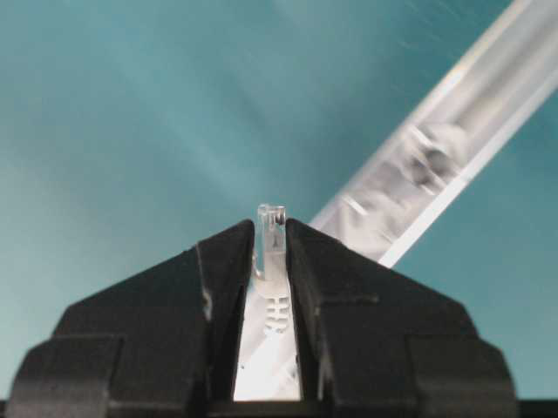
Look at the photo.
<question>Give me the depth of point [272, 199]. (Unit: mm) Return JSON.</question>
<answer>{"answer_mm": 237}</answer>
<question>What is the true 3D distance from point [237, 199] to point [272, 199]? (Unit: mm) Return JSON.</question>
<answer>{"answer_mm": 15}</answer>
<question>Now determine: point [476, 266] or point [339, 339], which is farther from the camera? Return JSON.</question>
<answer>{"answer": "point [476, 266]"}</answer>
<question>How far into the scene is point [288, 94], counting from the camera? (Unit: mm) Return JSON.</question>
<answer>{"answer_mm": 239}</answer>
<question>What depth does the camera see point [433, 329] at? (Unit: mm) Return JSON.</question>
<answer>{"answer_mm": 81}</answer>
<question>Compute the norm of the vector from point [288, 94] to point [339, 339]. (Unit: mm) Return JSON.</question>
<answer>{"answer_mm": 175}</answer>
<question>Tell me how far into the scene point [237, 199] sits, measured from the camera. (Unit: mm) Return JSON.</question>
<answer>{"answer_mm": 239}</answer>
